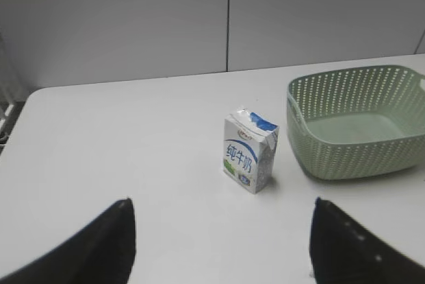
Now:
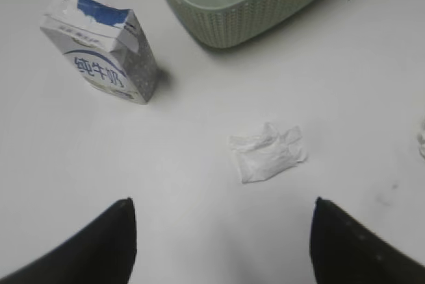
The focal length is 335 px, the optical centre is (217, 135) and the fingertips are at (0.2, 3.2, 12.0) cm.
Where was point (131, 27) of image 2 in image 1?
[275, 135]
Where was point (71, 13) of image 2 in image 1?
[244, 118]
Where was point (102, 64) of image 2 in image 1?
[245, 153]
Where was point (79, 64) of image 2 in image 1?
[229, 149]
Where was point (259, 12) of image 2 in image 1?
[355, 159]
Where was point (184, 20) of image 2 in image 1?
[301, 149]
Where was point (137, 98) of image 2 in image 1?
[251, 186]
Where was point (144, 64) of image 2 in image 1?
[268, 163]
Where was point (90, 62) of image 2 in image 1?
[237, 150]
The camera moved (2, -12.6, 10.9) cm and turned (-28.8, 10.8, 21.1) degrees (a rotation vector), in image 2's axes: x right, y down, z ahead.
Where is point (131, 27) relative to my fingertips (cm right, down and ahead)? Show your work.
Same point in image 1: (275, 135)
Lens distortion: small
Without the rotation = (275, 135) rotated by (28.8, -10.8, -21.1) degrees = (176, -57)
Parallax in y = -57 - 27 = -84 px
Pixels from centre = -57 - 135 = -192 px
Depth = (focal length · move down - pixels from centre · move ahead) / parallax = (335 · (-12.6) - (-192) · 10.9) / (-84) = (-4221 - (-2092.8)) / (-84) = -2128.2 / (-84) = 25.3 cm
Right of the camera = (x - centre x) · depth / focal length = (131 - 217) · 25.3 / 335 = -6.5 cm
Down from the camera = (y - centre y) · depth / focal length = (27 - 135) · 25.3 / 335 = -8.2 cm
From the fingertips = (right, down, depth) - fingertips = (-6.5, -8.2, 25.3) - (0.2, 3.2, 12.0) = (-6.7, -11.4, 13.3) cm
Between the fingers? no
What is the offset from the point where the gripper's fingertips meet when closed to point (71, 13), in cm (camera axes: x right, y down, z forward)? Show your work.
Same point in image 1: (244, 118)
Lens distortion: small
Without the rotation = (244, 118) rotated by (28.8, -10.8, -21.1) degrees = (135, -67)
Parallax in y = -67 - 13 = -80 px
Pixels from centre = -67 - 135 = -202 px
Depth = (focal length · move down - pixels from centre · move ahead) / parallax = (335 · (-12.6) - (-202) · 10.9) / (-80) = (-4221 - (-2201.8)) / (-80) = -2019.2 / (-80) = 25.2 cm
Right of the camera ≈ -10.8 cm
Down from the camera ≈ -9.1 cm
From the fingertips = (right, down, depth) - fingertips = (-10.8, -9.1, 25.2) - (0.2, 3.2, 12.0) = (-11.0, -12.3, 13.2) cm
Between the fingers? no
